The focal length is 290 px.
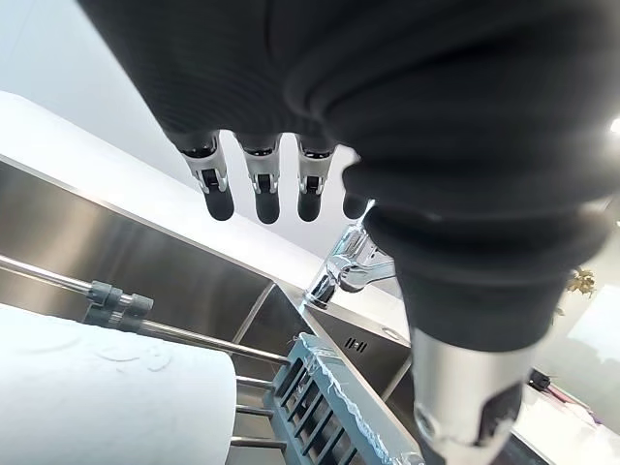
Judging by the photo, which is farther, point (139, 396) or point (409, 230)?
point (139, 396)

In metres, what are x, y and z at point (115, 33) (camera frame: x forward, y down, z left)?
(0.061, -0.043, 0.042)

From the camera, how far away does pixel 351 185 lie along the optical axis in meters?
0.08

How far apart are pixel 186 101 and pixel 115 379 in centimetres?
11.2

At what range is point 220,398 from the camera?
13.7 centimetres

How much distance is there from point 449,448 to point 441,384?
2.8cm

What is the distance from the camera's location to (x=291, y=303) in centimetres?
41.1

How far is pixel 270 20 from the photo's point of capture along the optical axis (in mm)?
53

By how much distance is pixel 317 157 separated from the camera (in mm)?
184

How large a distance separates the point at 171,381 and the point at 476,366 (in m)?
0.12

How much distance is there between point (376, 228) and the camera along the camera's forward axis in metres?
0.08

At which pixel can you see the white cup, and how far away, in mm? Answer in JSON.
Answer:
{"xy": [108, 387], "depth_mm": 116}

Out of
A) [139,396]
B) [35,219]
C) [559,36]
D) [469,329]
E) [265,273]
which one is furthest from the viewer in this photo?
[265,273]

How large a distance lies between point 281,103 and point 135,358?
0.13 m

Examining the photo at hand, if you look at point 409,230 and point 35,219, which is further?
point 35,219

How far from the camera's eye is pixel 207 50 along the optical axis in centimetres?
6.3

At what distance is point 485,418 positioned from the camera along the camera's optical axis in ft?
0.25

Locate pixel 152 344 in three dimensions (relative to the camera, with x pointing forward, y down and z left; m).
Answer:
(0.144, 0.050, 0.080)
